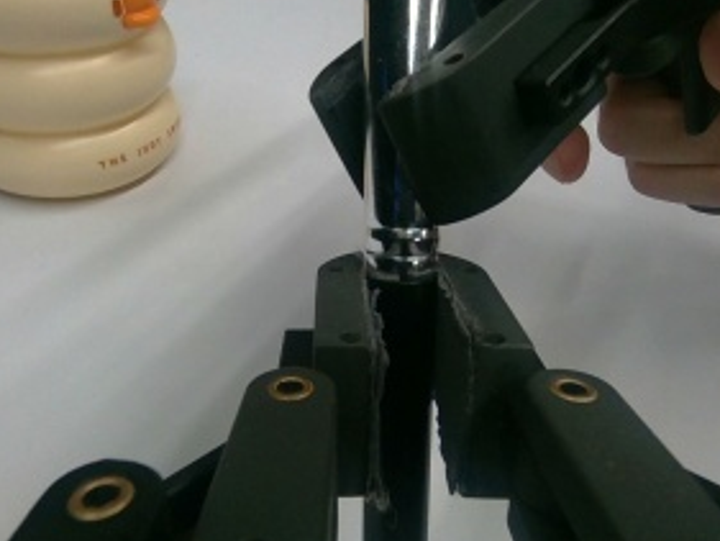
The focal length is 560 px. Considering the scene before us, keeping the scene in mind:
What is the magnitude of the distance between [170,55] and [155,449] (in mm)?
166

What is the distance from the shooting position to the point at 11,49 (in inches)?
7.63

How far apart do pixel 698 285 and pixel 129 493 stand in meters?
0.281

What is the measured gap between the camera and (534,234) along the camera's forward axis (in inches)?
10.82

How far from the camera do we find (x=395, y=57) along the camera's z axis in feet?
0.257

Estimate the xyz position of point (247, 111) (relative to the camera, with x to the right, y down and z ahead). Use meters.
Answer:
(-0.064, -0.091, 0.315)

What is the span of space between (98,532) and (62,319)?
0.172 metres

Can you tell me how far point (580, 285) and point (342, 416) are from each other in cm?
20.6

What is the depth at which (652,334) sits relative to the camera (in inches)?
9.43

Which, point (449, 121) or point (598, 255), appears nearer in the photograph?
point (449, 121)

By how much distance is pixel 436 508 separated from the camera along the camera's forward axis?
17.2 cm

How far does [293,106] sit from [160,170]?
9.6 cm

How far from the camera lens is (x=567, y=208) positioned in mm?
295

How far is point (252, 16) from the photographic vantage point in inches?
15.97

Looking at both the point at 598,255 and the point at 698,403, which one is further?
the point at 598,255

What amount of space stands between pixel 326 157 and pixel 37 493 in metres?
0.200

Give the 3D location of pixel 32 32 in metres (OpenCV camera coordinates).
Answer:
(-0.114, -0.083, 0.189)

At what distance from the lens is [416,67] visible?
79 mm

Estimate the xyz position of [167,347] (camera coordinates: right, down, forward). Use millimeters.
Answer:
(-69, 27, 198)

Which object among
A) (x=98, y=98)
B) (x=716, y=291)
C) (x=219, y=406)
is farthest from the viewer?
(x=716, y=291)

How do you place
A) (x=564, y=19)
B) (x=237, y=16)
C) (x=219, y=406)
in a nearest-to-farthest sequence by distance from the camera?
(x=564, y=19) → (x=219, y=406) → (x=237, y=16)

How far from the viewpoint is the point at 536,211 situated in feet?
0.947

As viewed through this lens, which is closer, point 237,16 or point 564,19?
point 564,19
